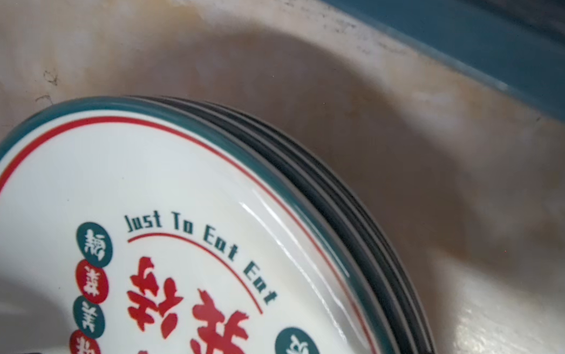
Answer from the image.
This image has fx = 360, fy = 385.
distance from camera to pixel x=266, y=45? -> About 14 cm
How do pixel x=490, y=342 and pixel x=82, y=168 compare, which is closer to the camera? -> Pixel x=490, y=342
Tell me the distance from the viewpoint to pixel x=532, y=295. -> About 11 cm
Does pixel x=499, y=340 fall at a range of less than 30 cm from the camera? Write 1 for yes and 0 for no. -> 1
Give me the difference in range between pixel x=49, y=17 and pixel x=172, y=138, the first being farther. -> About 8 cm
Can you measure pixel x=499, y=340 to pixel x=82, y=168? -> About 16 cm
